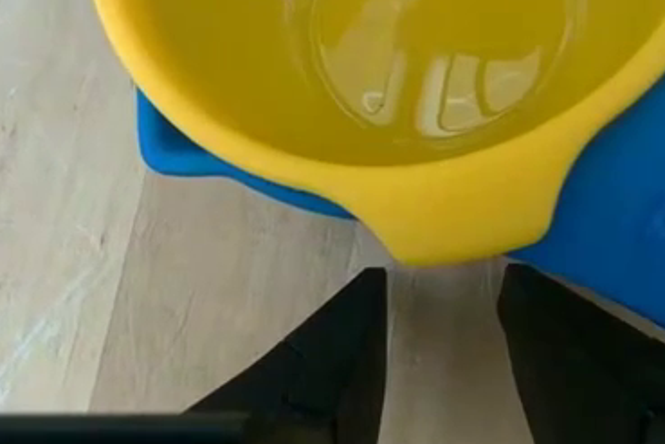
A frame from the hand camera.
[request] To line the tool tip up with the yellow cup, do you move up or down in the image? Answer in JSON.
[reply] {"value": "up"}
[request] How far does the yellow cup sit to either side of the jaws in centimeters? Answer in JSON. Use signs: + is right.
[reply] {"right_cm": -1.1}
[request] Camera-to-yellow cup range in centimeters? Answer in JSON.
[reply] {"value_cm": 10.6}
